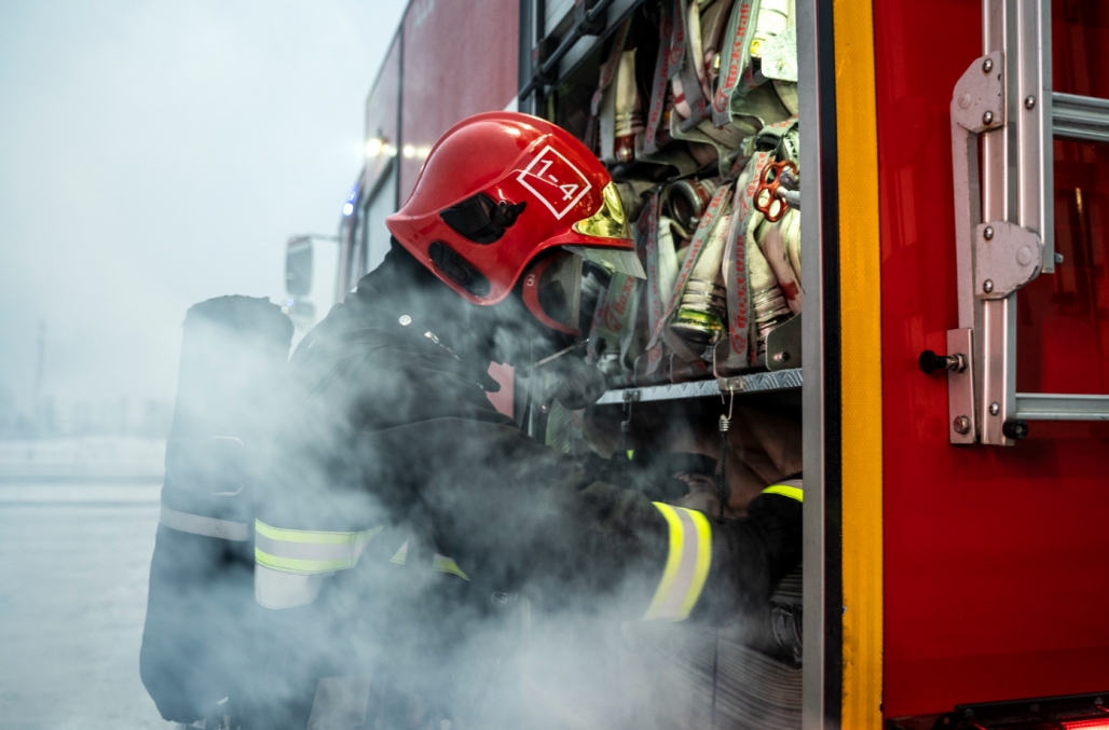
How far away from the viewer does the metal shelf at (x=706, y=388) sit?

Somewhere near 111.6 centimetres.

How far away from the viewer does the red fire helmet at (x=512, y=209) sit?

Somewhere near 109.5 centimetres.

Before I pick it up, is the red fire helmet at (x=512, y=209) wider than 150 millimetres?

yes

